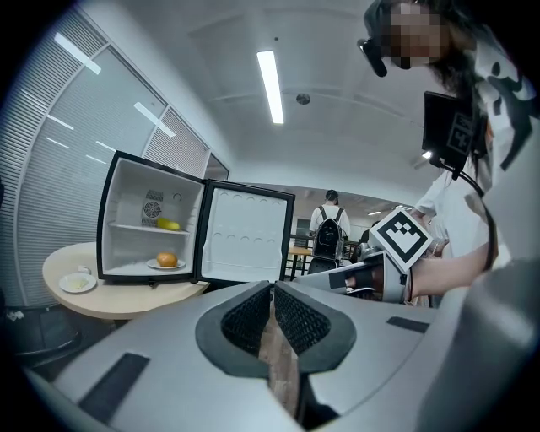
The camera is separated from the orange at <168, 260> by 1.5 ft.
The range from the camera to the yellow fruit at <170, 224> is 1.7 ft.
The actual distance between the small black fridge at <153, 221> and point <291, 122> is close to 10.4 ft.
